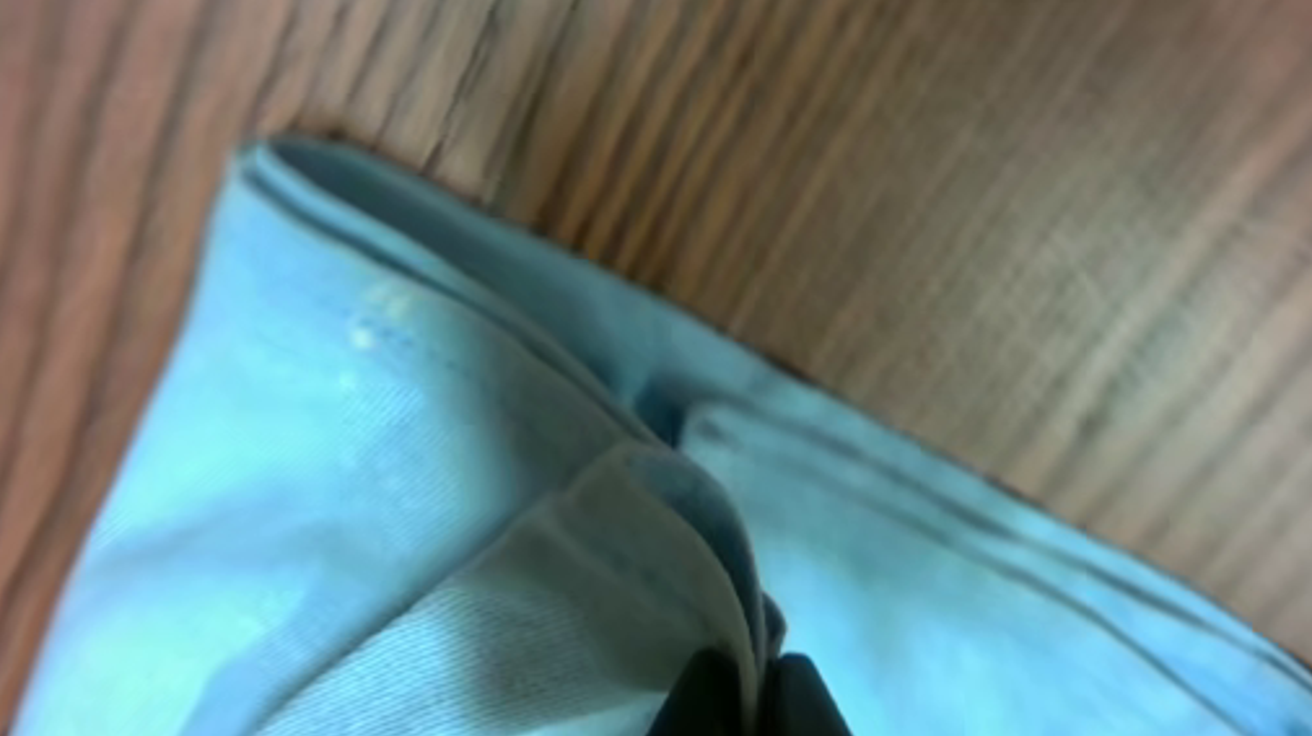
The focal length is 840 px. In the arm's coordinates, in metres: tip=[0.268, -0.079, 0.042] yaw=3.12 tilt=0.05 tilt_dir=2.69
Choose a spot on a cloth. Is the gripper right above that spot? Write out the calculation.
Cloth: pixel (480, 485)
Where the gripper would land: (737, 538)
Error right in the image ≈ -0.037 m
Error up in the image ≈ 0.006 m
Image right, in the arm's axes = (cos(yaw), sin(yaw)) = (cos(3.12), sin(3.12)) = (-1.000, 0.022)
Image up, in the arm's axes = (-sin(yaw), cos(yaw)) = (-0.022, -1.000)
Move = error right × image right + error up × image up = -0.037 × (-1.000, 0.022) + 0.006 × (-0.022, -1.000) = (0.037, -0.007) m
Target = tip + move = (0.268, -0.079) + (0.037, -0.007) = (0.305, -0.086) m
Distance to move = √(0.037² + (-0.007)²) = 0.038 m
Lined up (within 0.02 m)? 0.038 ≥ 0.02, so no
